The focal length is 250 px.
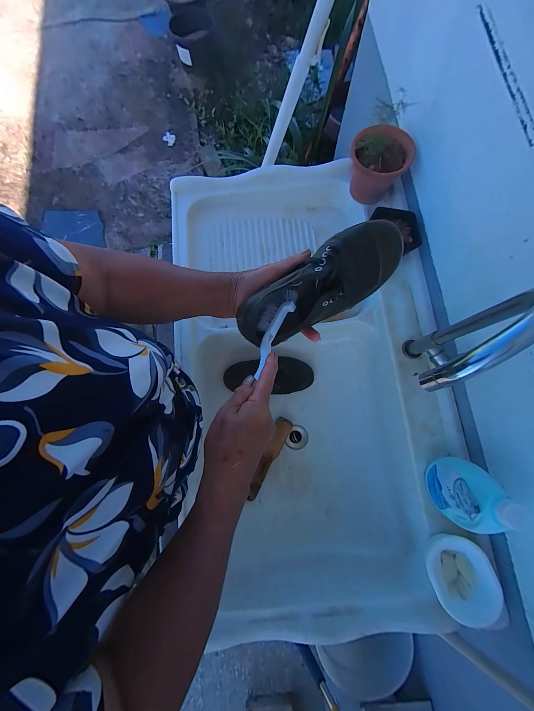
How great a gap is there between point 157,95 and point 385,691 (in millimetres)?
3238

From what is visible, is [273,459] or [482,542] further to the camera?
[273,459]

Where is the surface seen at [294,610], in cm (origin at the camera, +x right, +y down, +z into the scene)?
(5.2, 47.3, 46.6)

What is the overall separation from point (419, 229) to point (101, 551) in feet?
2.324

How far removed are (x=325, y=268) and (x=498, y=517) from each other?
1.353ft

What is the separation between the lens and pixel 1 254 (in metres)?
0.184

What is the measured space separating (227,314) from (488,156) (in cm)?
48.3

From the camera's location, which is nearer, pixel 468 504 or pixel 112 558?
pixel 112 558

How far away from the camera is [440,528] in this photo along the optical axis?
468mm

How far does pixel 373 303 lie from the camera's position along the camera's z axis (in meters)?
0.602

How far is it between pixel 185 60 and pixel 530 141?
2.424 meters

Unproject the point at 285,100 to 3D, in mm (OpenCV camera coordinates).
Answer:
(48, -658, 648)

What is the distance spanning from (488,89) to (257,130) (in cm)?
168.3

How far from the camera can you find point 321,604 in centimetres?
47.3

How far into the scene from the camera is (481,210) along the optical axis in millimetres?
418

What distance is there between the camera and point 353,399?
0.692 metres

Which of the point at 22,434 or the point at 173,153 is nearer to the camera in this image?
the point at 22,434

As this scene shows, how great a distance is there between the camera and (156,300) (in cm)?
34.0

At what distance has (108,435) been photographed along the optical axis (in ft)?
0.660

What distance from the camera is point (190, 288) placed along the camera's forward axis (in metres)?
0.345

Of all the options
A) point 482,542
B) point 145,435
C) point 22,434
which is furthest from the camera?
point 482,542

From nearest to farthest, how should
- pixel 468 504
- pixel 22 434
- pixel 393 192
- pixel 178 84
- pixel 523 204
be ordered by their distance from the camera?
pixel 22 434 < pixel 523 204 < pixel 468 504 < pixel 393 192 < pixel 178 84

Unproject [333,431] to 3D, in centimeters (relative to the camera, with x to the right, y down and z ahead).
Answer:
(18.4, 21.0, 69.2)
